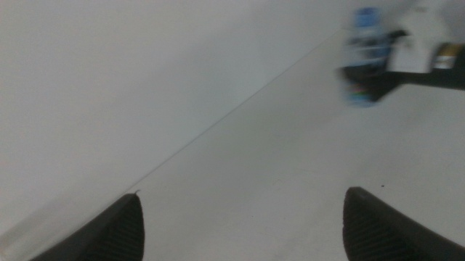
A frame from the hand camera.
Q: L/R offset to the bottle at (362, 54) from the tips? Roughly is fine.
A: Right 7 in
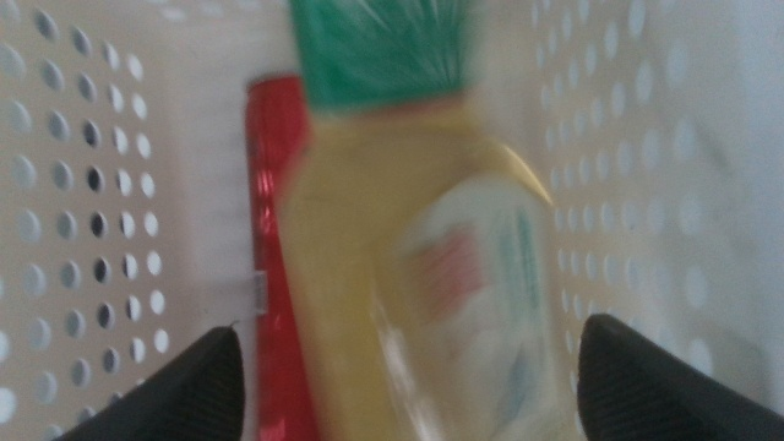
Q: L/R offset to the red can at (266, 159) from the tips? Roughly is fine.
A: Left 2 in
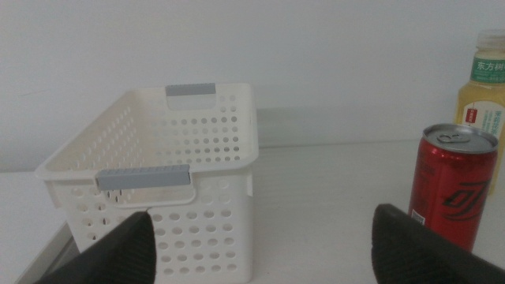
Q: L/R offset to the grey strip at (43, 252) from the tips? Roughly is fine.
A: Left 10 in
